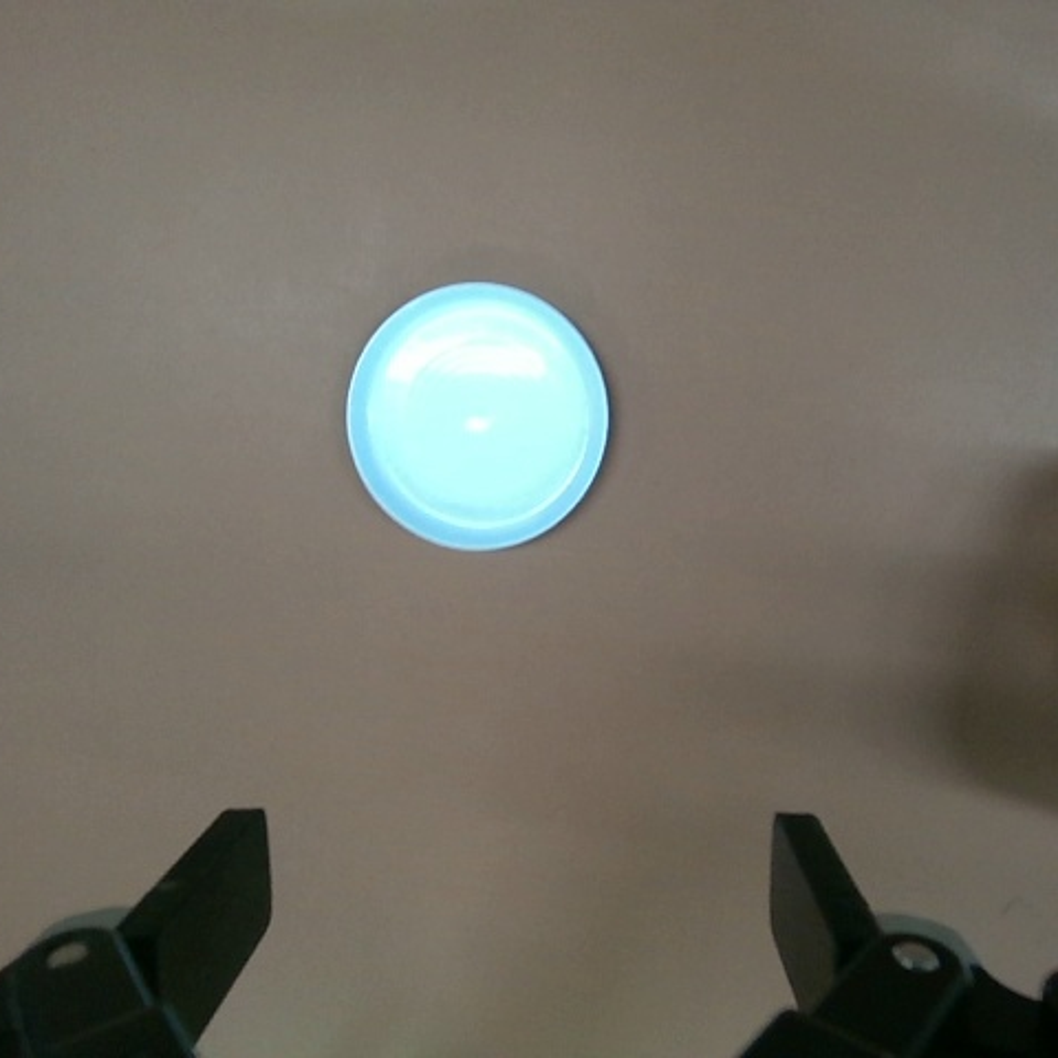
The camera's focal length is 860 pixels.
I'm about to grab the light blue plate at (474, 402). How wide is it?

18.5 cm

